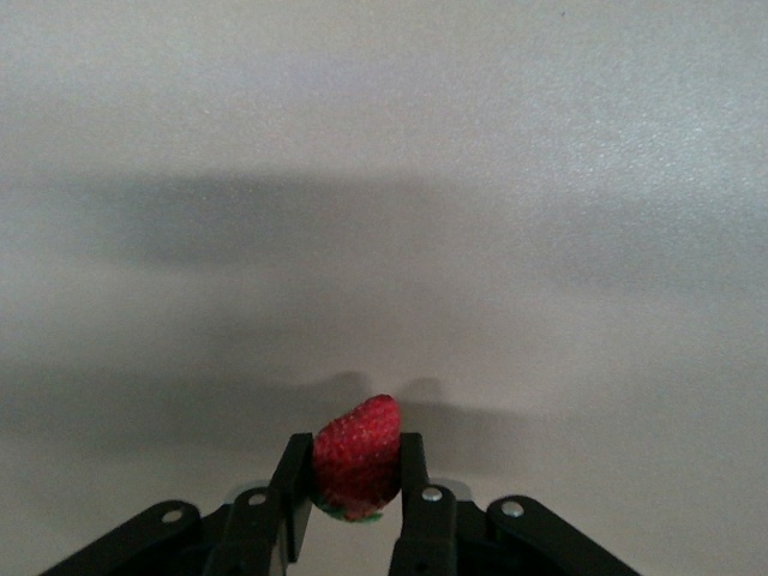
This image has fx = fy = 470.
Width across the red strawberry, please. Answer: 1.0 in
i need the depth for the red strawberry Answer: 5.5 in
